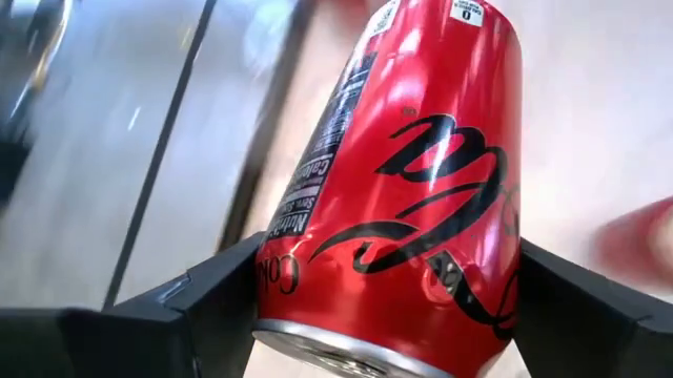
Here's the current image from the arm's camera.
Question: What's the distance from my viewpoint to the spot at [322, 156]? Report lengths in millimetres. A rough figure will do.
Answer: Around 88 mm

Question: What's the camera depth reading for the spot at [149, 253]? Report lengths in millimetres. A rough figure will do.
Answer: Around 513 mm

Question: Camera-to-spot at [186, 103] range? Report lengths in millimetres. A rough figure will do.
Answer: Around 551 mm

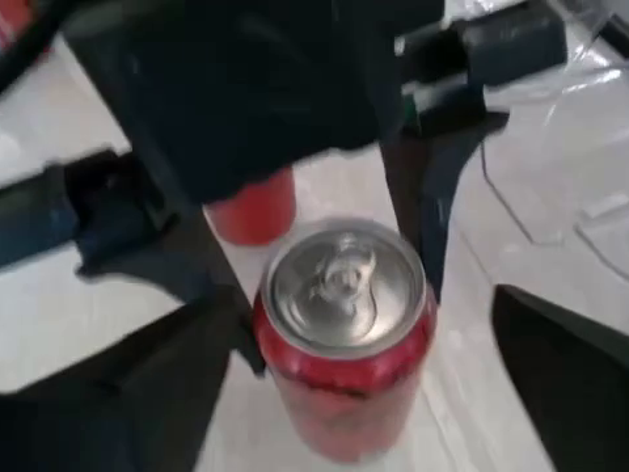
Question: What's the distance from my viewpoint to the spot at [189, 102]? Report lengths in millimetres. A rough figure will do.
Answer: Around 81 mm

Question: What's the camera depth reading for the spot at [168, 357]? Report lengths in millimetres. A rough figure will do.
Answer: Around 69 mm

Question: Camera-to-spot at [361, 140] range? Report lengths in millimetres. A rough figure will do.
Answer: Around 88 mm

